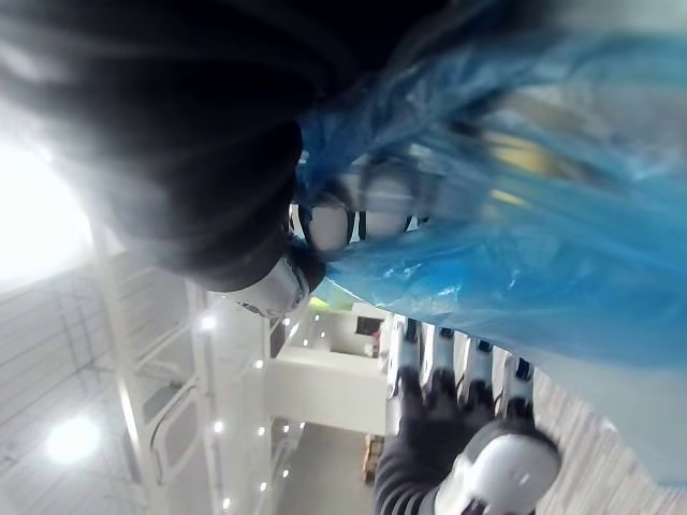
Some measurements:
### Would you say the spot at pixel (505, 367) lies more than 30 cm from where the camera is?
Nope.

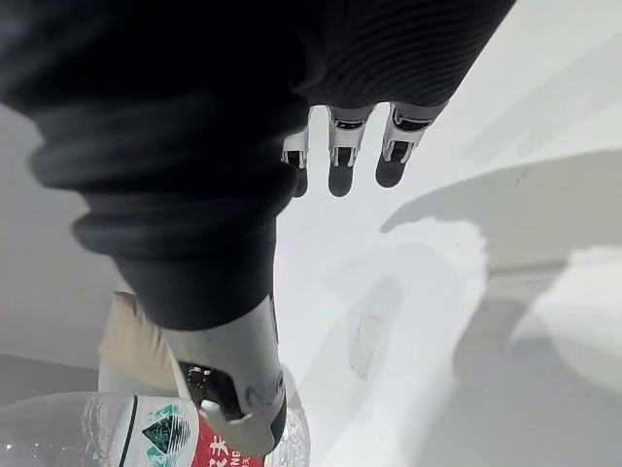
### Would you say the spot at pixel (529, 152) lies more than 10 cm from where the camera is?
Yep.

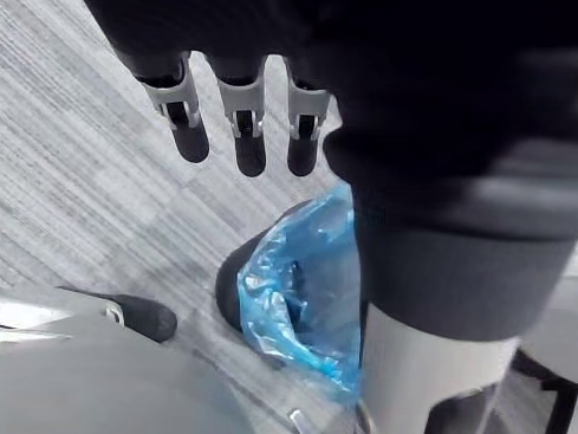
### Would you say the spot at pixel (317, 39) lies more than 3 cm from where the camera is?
Yep.

